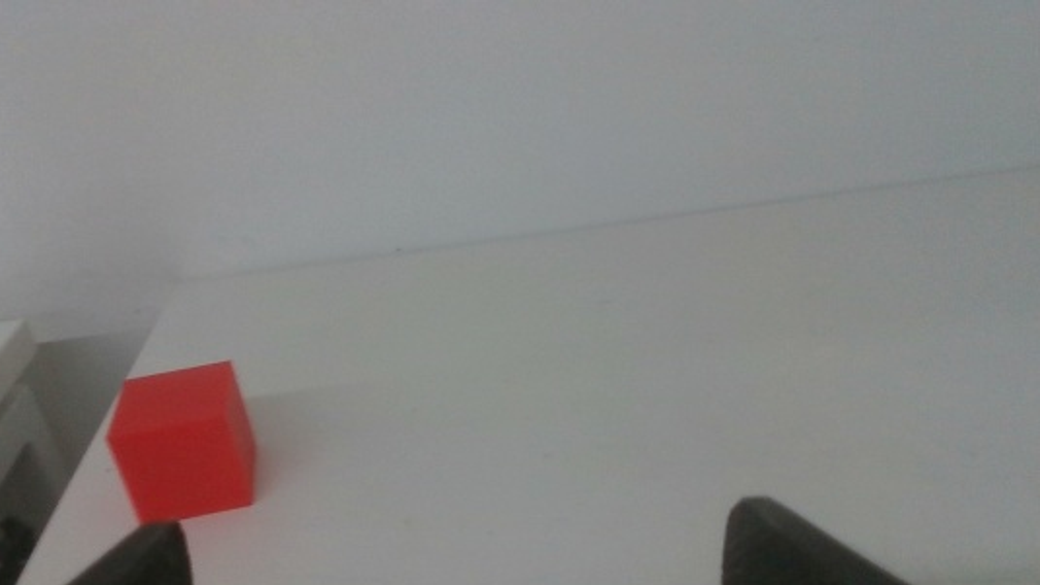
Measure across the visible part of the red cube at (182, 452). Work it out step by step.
True size ≈ 7.2 cm
Edge pixels: (167, 371), (194, 516)
Size in pixels = √((194 − 167)² + (516 − 371)²) = 147 px
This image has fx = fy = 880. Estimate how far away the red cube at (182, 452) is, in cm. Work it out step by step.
Distance from the camera = focal length × true size / size in pixels = 880 × 7.2 / 147 = 43.1 cm
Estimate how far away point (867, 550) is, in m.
0.34
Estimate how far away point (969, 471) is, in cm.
37.4
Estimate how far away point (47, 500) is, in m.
0.64
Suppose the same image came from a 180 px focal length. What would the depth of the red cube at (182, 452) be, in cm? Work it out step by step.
Distance from the camera = focal length × true size / size in pixels = 180 × 7.2 / 147 = 8.8 cm
